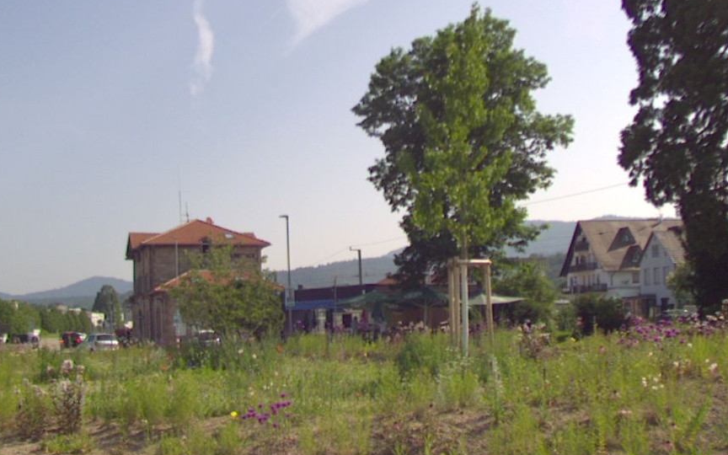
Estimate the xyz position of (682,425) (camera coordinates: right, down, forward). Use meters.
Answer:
(2.88, 1.75, 7.73)

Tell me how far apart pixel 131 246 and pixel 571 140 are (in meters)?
43.1

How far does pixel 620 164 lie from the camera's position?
40014mm

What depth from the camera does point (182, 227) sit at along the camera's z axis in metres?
73.5

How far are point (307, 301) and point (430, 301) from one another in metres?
12.2

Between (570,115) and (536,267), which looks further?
(536,267)

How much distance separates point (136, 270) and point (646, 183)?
163 feet

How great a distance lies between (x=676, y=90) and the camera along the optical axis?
44.0 meters

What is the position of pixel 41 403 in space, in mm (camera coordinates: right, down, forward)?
(-3594, 1899, 9077)

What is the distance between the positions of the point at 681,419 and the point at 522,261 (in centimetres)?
3562

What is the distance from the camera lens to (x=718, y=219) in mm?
37303

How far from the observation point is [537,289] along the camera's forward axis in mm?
49794

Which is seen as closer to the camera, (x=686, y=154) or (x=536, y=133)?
(x=686, y=154)

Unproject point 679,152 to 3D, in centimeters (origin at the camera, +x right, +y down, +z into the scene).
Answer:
(1364, -311, 3772)

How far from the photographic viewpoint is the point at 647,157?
43.4 metres

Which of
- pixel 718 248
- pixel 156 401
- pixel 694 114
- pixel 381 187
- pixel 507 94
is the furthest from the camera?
pixel 381 187

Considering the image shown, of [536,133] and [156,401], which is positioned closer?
[156,401]

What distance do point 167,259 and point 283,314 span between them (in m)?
49.9

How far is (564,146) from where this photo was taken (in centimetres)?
4350

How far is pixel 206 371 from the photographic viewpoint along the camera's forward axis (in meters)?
15.4

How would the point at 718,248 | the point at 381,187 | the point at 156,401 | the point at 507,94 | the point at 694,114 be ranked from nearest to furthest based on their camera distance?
the point at 156,401 → the point at 507,94 → the point at 718,248 → the point at 694,114 → the point at 381,187

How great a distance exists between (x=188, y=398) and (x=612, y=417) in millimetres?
4205

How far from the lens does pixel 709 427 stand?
7.73 meters
